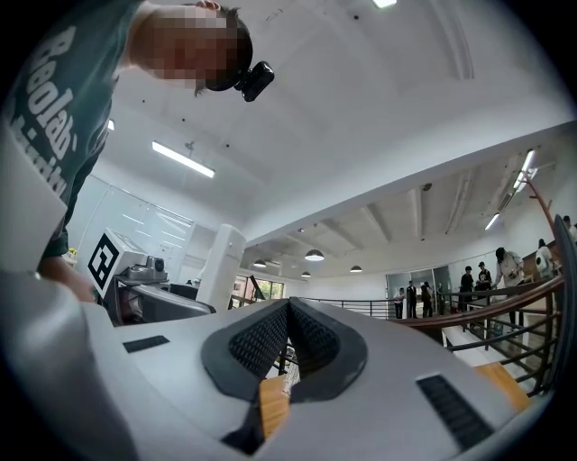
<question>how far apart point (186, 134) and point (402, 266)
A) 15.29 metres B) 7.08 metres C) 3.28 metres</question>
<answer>B)</answer>
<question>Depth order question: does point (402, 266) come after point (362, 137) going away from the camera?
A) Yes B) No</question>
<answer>A)</answer>
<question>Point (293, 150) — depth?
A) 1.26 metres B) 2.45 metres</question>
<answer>B)</answer>
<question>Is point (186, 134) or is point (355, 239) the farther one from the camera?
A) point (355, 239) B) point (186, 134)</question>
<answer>A)</answer>
